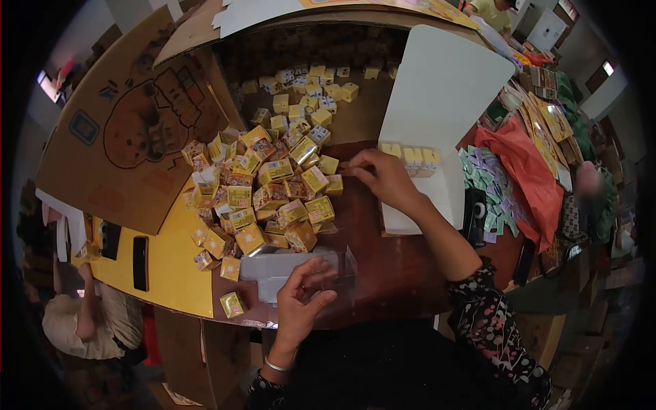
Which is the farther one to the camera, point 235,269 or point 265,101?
point 265,101

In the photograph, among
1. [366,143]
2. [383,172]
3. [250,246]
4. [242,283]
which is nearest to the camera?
[383,172]

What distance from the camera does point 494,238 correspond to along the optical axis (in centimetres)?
46.7

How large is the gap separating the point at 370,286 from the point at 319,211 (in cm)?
20.2

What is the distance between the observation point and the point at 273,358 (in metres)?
0.28

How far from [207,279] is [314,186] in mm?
344

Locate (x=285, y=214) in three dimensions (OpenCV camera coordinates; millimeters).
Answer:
(-84, 12, 375)

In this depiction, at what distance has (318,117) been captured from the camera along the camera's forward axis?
0.49 m

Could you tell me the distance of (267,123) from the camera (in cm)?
49.5

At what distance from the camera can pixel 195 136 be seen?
1.423 feet

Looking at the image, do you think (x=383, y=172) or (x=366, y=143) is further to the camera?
(x=366, y=143)

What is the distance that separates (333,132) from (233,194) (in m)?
0.31

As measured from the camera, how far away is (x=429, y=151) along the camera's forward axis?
1.442 ft

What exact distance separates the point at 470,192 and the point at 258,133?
503mm

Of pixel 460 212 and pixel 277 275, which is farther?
pixel 460 212

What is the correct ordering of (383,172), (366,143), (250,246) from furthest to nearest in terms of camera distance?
1. (366,143)
2. (250,246)
3. (383,172)

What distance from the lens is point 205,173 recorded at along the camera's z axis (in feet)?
1.39

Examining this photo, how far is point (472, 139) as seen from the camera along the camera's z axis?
0.55 meters

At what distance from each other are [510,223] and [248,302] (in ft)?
2.49

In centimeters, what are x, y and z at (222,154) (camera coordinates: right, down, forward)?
(-25.6, -12.5, 43.0)

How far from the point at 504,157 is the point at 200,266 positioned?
87.8cm

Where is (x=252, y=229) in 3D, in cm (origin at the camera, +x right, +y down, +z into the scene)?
(-14.9, 4.1, 37.3)

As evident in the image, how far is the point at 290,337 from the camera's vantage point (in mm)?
273
